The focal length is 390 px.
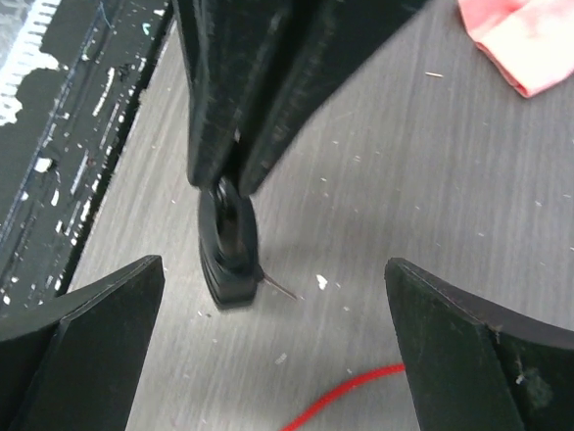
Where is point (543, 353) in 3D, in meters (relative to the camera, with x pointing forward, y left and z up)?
(0.062, -0.041, -0.022)

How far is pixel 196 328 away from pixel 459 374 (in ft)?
0.77

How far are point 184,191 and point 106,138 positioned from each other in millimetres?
87

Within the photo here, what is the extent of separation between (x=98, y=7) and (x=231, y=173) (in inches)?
13.67

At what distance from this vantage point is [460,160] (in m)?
0.32

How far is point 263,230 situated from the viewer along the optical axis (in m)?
0.31

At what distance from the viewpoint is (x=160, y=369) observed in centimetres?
28.3

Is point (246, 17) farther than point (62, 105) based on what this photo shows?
No

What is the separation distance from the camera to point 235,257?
0.14 meters

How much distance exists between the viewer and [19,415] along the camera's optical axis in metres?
0.07

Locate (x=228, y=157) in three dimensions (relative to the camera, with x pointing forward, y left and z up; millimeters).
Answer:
(109, 16, 16)

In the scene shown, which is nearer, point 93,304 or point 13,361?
point 13,361

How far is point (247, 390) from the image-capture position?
0.916 feet

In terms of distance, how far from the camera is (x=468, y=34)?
0.35 meters

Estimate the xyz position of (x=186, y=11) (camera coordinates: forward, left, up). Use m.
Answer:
(0.108, 0.028, 0.058)

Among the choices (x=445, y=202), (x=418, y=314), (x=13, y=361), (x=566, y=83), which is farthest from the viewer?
(x=566, y=83)

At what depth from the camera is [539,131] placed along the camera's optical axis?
0.33m

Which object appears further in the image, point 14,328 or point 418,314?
point 418,314

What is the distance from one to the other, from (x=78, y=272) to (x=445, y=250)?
11.44 inches

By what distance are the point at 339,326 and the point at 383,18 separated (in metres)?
0.25

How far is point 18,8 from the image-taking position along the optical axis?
14.20 inches

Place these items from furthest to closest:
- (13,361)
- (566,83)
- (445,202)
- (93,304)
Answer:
1. (566,83)
2. (445,202)
3. (93,304)
4. (13,361)

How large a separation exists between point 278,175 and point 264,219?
3.9 cm
